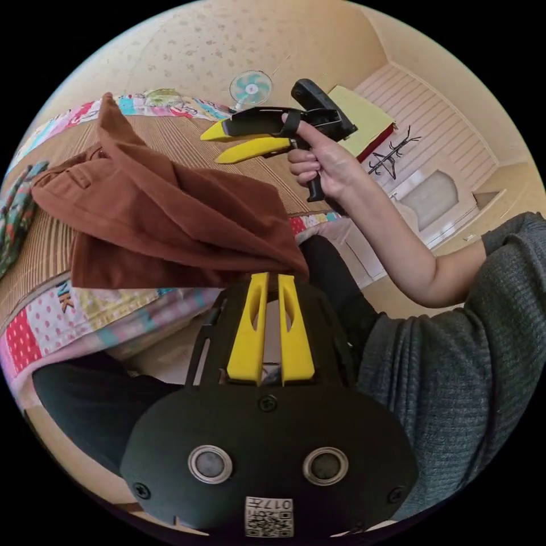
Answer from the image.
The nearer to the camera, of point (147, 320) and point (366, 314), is point (147, 320).
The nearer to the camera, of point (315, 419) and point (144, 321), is point (315, 419).
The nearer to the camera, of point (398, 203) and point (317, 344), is point (317, 344).
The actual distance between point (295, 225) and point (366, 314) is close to 37.1 cm.
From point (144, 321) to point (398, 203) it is 291.3 cm.
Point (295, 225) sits 54.3 cm from the camera.
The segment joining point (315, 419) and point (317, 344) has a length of 3.7 cm.
